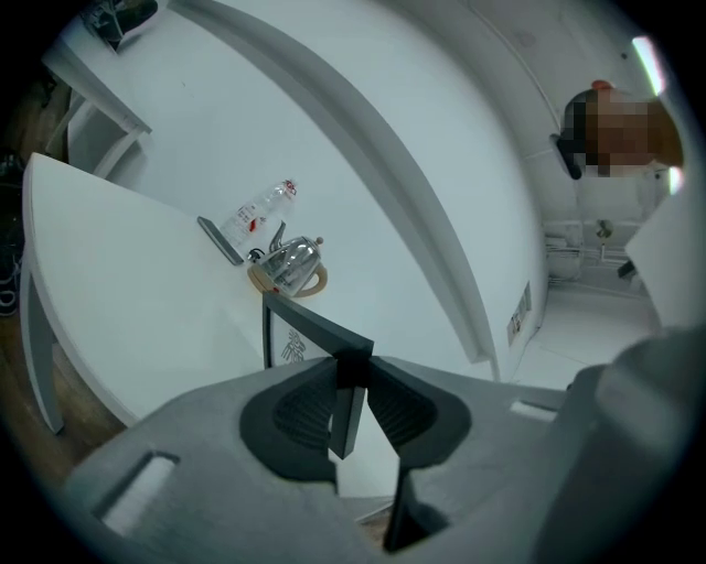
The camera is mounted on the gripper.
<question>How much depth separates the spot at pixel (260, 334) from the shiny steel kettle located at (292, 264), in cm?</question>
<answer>about 19.4 cm</answer>
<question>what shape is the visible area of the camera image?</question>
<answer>It's roughly circular, with dark corners from the fisheye lens.</answer>
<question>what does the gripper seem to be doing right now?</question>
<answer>It seems to be holding a dark-edged, flat panel-like object between its jaws, maybe to move or place it.</answer>
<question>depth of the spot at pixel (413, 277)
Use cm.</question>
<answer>about 79.4 cm</answer>
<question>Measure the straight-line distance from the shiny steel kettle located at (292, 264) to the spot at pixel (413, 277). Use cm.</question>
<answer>about 57.5 cm</answer>
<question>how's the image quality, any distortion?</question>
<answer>fairly clear, strong fisheye distortion, dark edges</answer>
